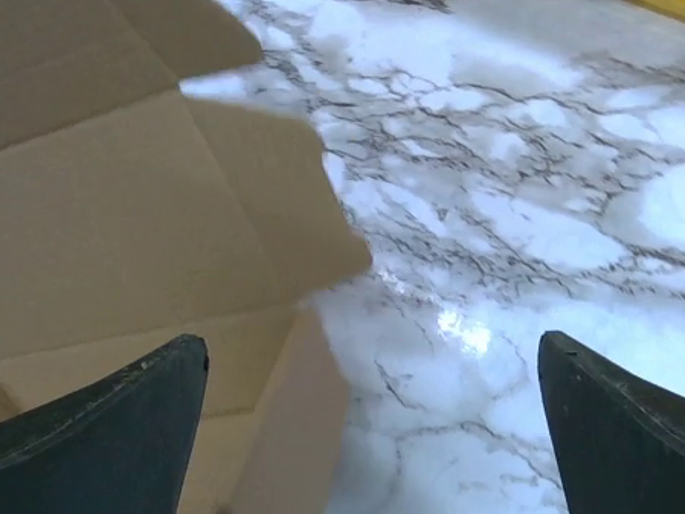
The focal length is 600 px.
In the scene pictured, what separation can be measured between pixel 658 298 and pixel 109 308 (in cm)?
23.5

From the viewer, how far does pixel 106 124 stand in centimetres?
20.4

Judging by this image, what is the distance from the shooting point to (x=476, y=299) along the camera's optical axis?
10.80 inches

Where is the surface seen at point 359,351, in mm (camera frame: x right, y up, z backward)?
(8, -45, -284)

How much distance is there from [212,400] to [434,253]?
123 mm

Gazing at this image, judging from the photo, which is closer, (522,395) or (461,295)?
(522,395)

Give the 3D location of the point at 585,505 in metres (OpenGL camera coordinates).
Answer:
(0.047, -0.048, -0.110)

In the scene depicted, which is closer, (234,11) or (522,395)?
(522,395)

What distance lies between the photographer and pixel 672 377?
0.785 ft

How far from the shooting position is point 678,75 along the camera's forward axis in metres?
0.276

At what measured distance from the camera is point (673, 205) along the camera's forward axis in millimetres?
259

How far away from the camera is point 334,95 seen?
331mm

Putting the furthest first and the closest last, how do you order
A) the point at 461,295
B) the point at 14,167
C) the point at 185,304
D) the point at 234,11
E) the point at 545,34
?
1. the point at 234,11
2. the point at 545,34
3. the point at 461,295
4. the point at 185,304
5. the point at 14,167

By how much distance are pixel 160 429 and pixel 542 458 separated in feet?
0.589

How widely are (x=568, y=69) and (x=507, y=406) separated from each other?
170mm

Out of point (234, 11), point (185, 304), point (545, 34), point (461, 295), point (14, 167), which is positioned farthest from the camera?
point (234, 11)

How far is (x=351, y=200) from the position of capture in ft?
1.015

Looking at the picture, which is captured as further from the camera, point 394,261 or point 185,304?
point 394,261

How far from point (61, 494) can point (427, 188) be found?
0.236m

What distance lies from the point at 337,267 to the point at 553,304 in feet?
0.352

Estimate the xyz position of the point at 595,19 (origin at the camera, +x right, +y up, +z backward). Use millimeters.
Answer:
(130, 122, -298)

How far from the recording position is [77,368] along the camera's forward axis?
0.285 m

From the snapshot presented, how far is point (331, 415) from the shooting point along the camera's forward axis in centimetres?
23.3
